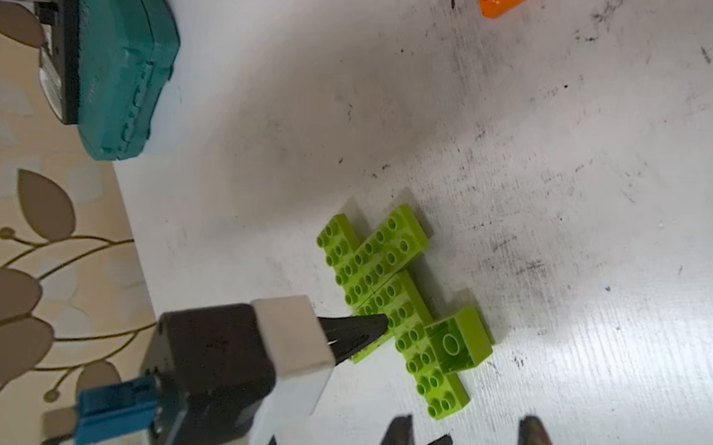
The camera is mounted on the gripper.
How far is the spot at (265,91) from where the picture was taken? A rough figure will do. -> 0.40m
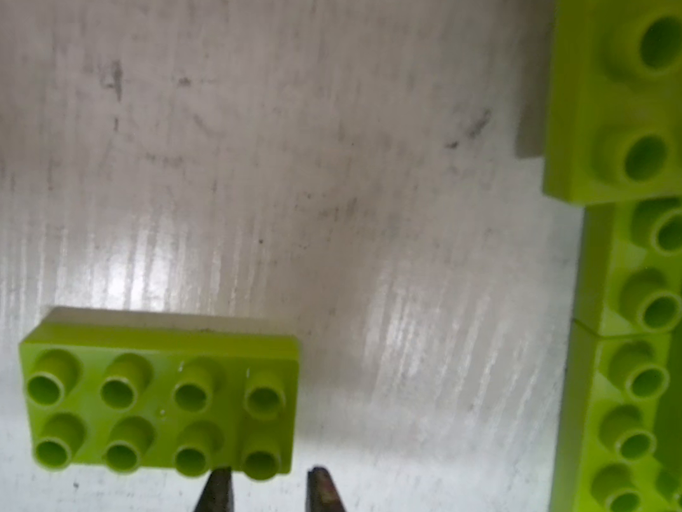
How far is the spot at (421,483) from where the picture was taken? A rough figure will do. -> 0.13m
